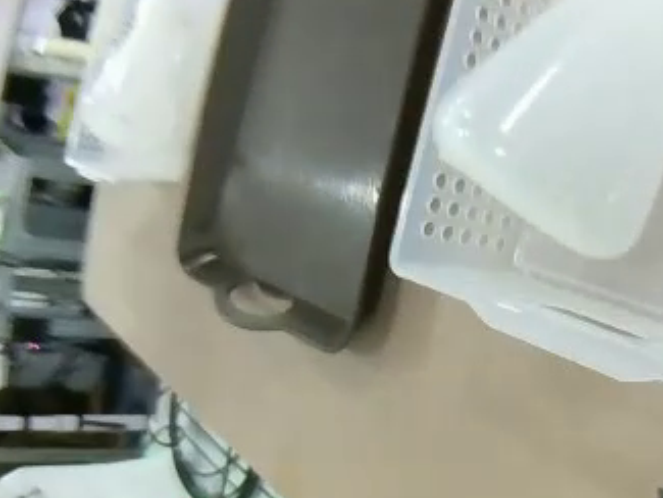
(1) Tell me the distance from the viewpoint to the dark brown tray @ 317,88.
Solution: 56.1 cm
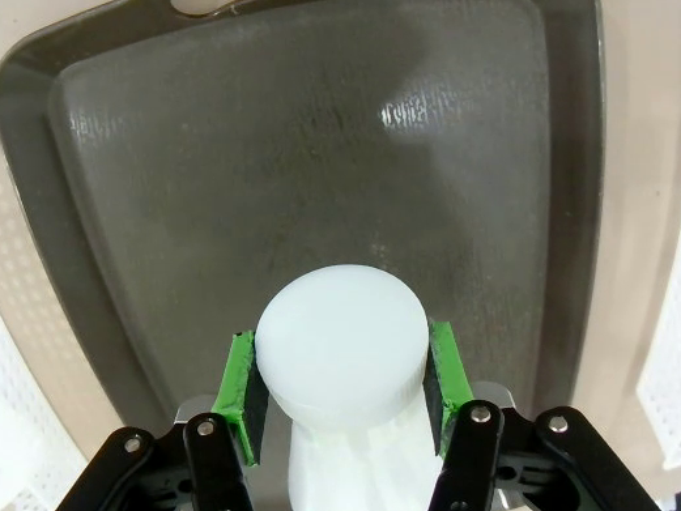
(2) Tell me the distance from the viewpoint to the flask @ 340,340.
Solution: 13.6 cm
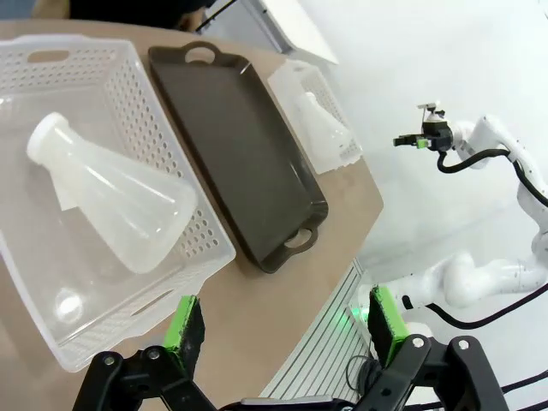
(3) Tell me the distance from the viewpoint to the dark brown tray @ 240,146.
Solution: 53.1 cm
